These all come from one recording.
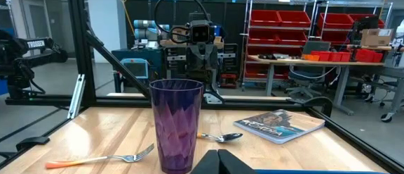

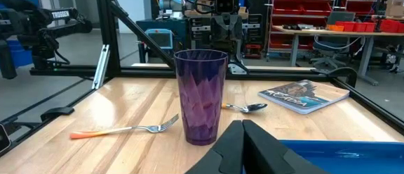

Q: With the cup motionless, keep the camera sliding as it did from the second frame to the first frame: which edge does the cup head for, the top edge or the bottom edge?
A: the bottom edge
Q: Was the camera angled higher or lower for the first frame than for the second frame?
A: higher
